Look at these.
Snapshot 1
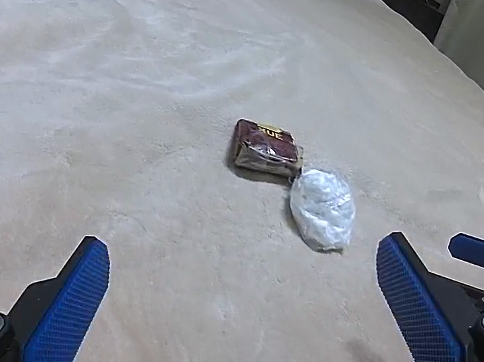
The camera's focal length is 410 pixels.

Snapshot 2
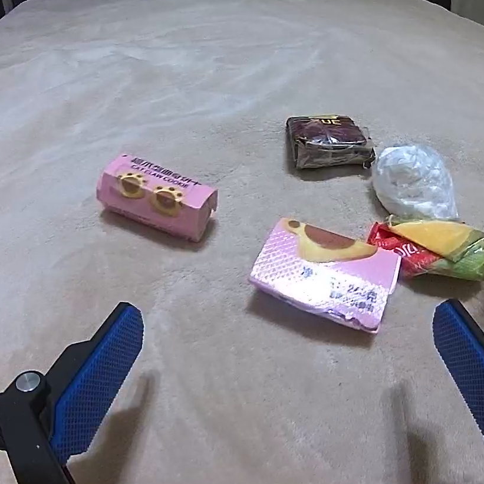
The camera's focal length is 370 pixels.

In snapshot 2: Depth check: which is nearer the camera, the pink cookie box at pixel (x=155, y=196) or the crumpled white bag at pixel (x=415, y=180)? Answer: The pink cookie box.
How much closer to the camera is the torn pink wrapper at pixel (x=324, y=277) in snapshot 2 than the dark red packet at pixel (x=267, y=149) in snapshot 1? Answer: 167 millimetres.
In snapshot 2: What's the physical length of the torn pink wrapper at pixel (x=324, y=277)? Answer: 60 millimetres.
